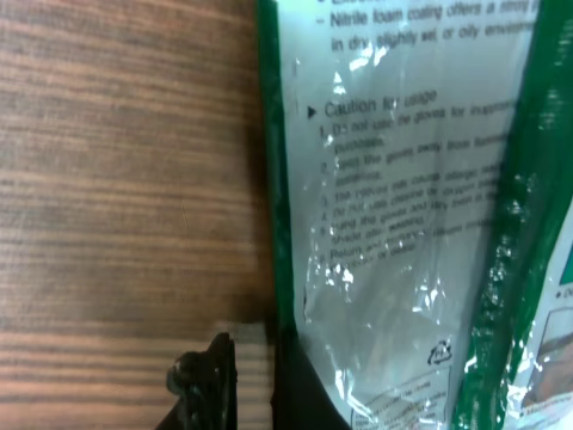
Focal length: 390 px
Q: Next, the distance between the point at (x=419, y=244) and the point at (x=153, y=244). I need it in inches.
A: roughly 2.5 in
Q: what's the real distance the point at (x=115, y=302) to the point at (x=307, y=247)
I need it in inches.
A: roughly 1.8 in
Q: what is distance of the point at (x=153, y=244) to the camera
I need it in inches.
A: roughly 3.3 in
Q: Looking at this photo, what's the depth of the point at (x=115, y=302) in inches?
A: roughly 3.5 in
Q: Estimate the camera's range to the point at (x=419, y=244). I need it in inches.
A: roughly 3.8 in
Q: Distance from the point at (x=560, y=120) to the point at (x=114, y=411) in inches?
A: roughly 5.2 in
